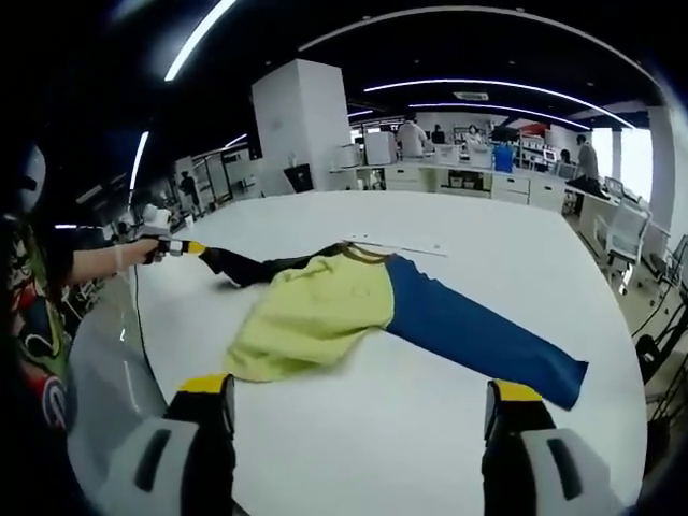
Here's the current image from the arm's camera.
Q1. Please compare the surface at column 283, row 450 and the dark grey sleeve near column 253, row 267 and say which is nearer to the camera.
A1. surface at column 283, row 450

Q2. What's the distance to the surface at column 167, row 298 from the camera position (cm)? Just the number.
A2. 49.1

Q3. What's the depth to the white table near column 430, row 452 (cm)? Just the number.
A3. 16.4

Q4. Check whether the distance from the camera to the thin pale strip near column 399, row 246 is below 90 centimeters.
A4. yes

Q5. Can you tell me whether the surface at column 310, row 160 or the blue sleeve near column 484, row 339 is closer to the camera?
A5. blue sleeve near column 484, row 339

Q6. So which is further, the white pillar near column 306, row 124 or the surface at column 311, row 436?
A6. white pillar near column 306, row 124

